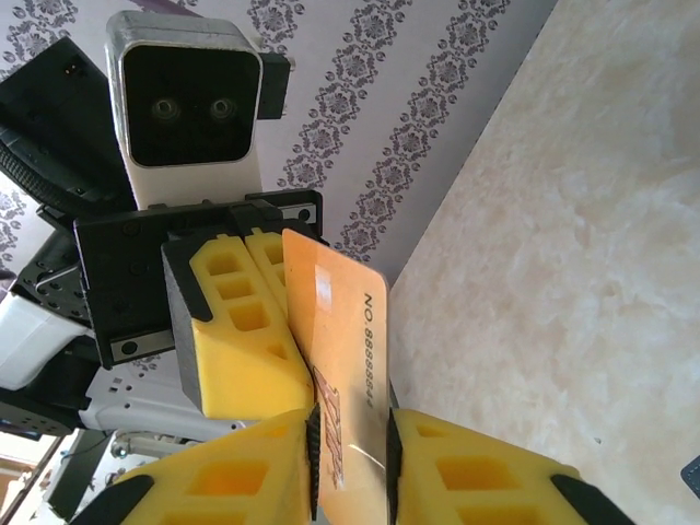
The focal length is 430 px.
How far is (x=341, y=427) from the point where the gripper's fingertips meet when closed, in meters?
0.012

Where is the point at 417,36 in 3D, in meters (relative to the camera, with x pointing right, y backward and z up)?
(0.101, -0.644, 0.348)

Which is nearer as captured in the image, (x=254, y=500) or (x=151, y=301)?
(x=254, y=500)

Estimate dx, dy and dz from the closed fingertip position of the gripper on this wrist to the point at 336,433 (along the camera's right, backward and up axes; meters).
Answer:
(-0.004, -0.015, -0.007)

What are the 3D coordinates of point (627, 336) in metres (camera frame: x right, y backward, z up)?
(0.194, -0.299, -0.048)

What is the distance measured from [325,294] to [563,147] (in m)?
0.433

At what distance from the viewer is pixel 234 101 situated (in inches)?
5.89

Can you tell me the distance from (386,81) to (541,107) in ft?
0.812

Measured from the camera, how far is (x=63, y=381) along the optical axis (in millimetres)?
416

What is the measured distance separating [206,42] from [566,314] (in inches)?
13.24

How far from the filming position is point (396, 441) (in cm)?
7.6

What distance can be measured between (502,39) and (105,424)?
0.739 m

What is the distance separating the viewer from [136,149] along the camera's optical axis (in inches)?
5.76

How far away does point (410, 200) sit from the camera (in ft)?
2.416

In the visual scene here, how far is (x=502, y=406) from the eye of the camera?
382 mm

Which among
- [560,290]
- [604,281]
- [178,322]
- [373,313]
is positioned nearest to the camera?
[373,313]

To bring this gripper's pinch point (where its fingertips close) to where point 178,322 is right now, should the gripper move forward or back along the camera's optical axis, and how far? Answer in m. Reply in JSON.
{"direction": "forward", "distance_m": 0.045}

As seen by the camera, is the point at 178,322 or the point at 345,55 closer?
the point at 178,322

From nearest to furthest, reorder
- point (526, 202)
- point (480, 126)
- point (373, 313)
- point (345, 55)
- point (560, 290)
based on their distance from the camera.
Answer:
point (373, 313) < point (560, 290) < point (526, 202) < point (345, 55) < point (480, 126)

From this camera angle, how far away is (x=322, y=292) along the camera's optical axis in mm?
103

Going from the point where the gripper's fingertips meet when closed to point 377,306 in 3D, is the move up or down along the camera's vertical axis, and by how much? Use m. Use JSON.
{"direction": "up", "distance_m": 0.028}

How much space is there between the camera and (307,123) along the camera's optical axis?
0.669 meters

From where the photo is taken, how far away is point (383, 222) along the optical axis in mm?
745

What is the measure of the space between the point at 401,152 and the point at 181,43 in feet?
1.983

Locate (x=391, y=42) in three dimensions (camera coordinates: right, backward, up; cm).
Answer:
(6.1, -64.2, 33.8)

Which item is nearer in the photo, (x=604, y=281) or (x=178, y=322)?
(x=178, y=322)

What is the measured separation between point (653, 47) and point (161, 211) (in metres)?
0.447
